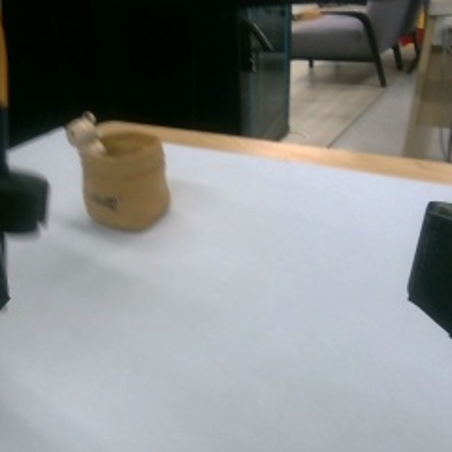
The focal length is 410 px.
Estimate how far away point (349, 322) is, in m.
0.267
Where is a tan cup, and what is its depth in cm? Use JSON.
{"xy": [127, 179], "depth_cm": 36.2}
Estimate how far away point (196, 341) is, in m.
0.269
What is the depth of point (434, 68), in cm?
133.6
